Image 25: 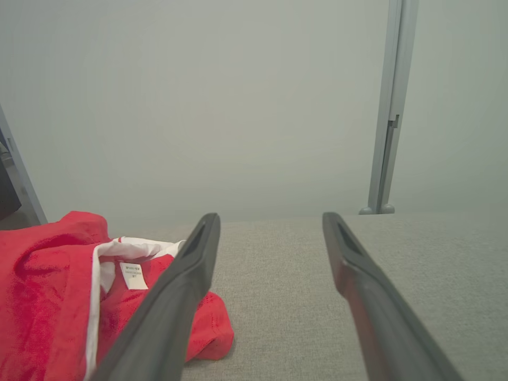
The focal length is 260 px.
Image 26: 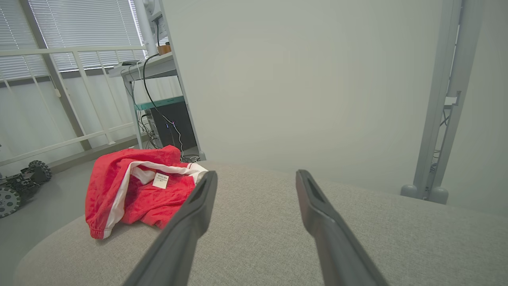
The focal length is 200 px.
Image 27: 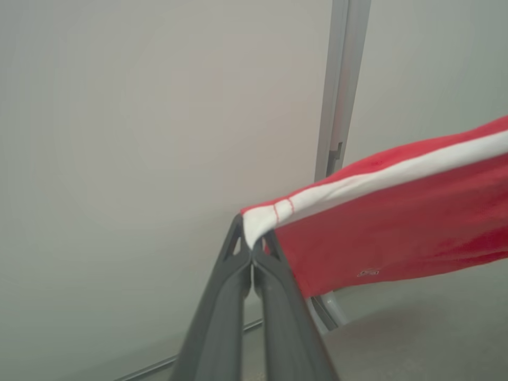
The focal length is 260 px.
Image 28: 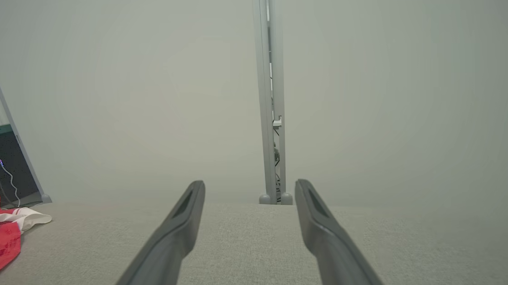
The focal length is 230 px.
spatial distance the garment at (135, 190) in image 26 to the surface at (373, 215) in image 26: 16.3 inches
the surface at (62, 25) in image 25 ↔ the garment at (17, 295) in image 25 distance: 25.9 inches
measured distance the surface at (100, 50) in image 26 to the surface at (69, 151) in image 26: 48.0 inches
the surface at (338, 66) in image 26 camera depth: 22.2 inches
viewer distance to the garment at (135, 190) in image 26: 14.5 inches
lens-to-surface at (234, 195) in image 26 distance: 15.5 inches
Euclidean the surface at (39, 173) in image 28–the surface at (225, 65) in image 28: 36.1 inches
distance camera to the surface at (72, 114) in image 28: 30.5 inches
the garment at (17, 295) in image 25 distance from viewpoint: 7.6 inches
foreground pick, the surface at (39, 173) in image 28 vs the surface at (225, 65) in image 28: the surface at (225, 65) in image 28
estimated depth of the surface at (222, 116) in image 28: 27.5 inches
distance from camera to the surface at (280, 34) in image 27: 12.2 inches
